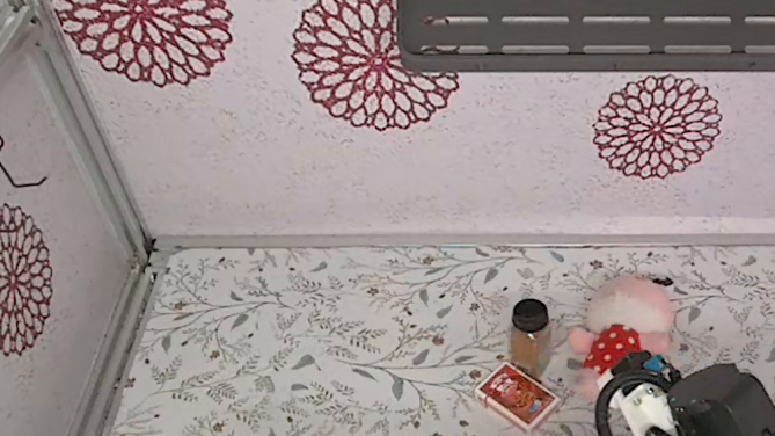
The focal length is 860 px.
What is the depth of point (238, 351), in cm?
111.1
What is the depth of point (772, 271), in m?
1.20
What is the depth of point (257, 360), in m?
1.11
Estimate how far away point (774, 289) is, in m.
1.18
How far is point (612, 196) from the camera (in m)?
1.24
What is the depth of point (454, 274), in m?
1.20
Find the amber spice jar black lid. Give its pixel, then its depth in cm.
(529, 329), 102.3 cm
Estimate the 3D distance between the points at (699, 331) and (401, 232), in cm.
45.4
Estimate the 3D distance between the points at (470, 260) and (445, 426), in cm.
28.0
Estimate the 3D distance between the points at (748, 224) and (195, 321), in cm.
79.8
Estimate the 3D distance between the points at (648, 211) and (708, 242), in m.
0.10
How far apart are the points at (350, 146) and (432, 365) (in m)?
0.32
